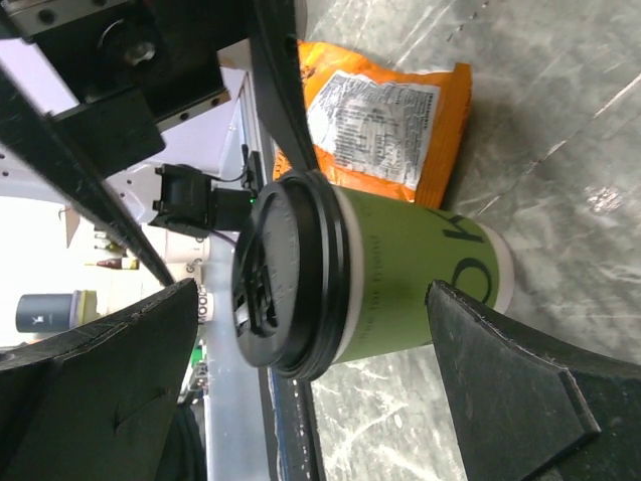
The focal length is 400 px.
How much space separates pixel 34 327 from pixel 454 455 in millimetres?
2653

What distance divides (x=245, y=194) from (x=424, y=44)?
1.199ft

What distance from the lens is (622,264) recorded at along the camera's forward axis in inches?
5.86

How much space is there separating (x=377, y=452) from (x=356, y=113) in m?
0.24

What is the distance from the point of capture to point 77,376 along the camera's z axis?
7.9 centimetres

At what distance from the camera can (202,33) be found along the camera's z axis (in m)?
0.18

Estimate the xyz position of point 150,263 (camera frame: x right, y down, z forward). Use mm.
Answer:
(-80, 11, 187)

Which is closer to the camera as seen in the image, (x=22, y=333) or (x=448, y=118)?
(x=448, y=118)

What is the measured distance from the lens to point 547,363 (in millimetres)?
71

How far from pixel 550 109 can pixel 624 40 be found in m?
0.04

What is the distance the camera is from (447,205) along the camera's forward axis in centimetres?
23.8

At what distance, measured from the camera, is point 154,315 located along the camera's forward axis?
0.11 meters

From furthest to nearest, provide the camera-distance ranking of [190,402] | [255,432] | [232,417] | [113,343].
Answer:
[190,402]
[232,417]
[255,432]
[113,343]

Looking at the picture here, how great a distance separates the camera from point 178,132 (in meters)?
0.81

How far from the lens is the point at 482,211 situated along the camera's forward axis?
21.3 centimetres

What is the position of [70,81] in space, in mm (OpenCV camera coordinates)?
(-110, -71, 175)

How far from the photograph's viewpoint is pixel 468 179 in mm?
224

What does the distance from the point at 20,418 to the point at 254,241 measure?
0.399ft

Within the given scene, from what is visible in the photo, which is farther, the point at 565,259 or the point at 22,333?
the point at 22,333

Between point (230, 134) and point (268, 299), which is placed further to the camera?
point (230, 134)

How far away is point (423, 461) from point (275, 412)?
0.866 ft

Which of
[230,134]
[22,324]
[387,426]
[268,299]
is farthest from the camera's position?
[22,324]

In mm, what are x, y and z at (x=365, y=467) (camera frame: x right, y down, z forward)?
(35, 173, 300)
